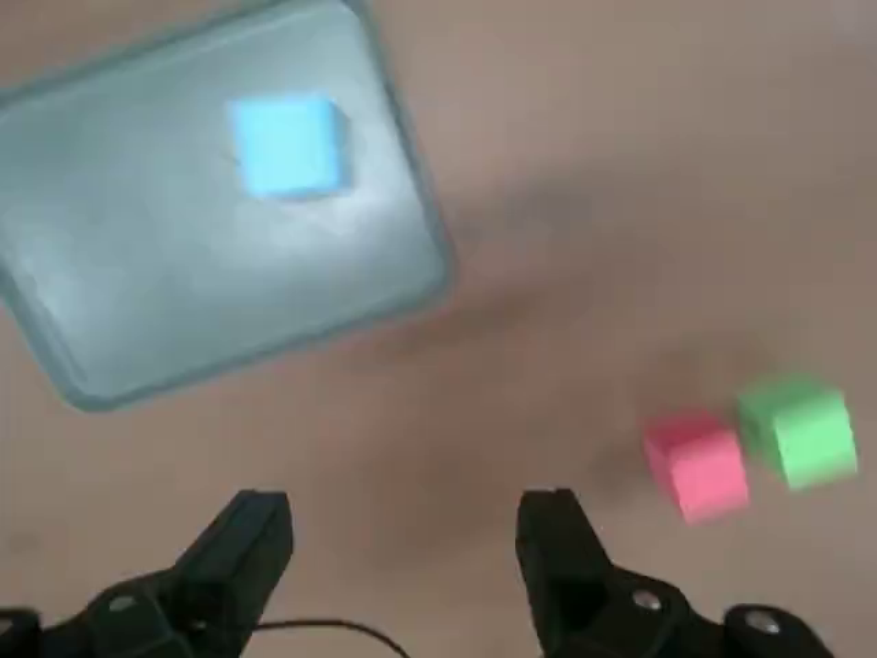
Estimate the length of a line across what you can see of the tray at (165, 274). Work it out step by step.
Physical size ≈ 25.1 cm
Opposite edges: (148, 43), (255, 359)
Size in pixels = √((255 − 148)² + (359 − 43)²) = 334 px
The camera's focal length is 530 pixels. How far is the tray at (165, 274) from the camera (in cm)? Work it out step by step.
Depth = focal length × physical size ÷ size in pixels = 530 × 25.1 ÷ 334 = 39.8 cm
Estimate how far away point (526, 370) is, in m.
0.469
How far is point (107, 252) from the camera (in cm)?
42.4
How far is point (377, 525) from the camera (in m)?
0.505
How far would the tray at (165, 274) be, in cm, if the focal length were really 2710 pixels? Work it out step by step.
Depth = focal length × physical size ÷ size in pixels = 2710 × 25.1 ÷ 334 = 203.7 cm
